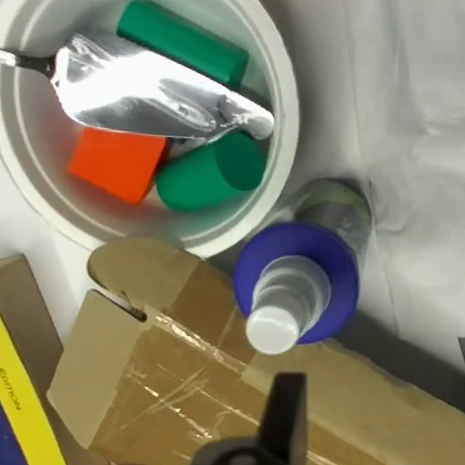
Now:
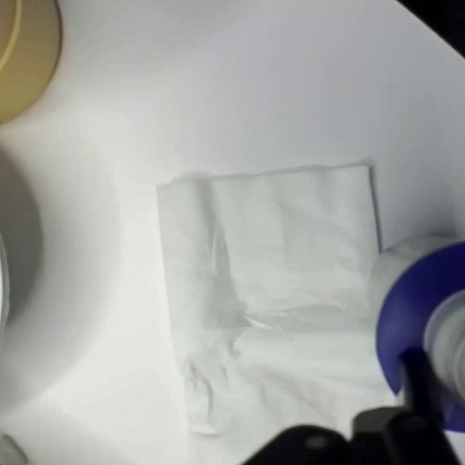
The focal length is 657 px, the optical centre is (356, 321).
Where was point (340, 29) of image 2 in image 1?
out of view
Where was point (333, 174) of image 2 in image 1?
out of view
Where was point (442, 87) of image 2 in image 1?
out of view
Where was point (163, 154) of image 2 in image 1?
out of view
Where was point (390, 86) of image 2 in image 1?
out of view
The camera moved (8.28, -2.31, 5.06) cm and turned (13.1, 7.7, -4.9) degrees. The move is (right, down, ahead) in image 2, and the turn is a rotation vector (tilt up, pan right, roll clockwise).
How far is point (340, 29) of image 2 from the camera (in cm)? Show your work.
In image 1: out of view, so can't triangulate
Estimated depth ≈ 32.2 cm
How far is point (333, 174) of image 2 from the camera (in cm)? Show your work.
In image 1: out of view, so can't triangulate
Estimated depth ≈ 33.0 cm
